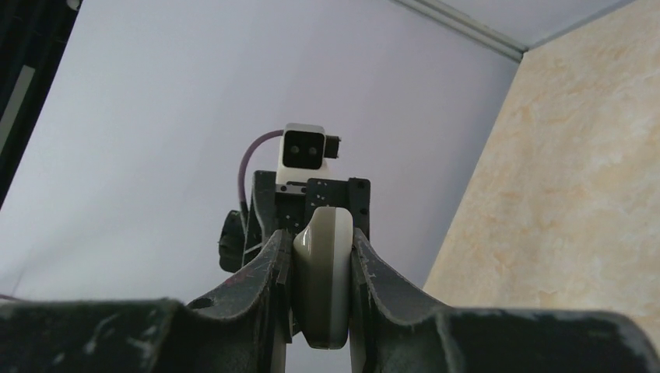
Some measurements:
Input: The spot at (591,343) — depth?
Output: 3.1cm
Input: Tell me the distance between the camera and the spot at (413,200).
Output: 80.4cm
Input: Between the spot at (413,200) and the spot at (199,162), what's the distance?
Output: 50.1cm
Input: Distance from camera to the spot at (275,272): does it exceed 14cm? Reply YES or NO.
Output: NO
